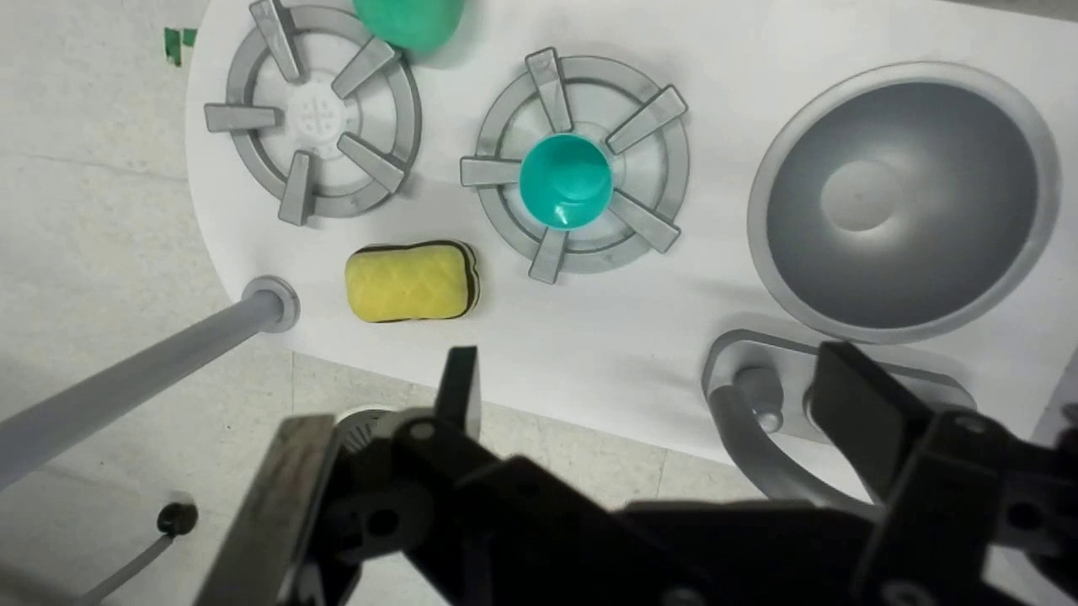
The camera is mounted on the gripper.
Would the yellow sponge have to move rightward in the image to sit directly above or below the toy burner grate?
yes

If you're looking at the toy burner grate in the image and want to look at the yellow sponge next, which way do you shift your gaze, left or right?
left

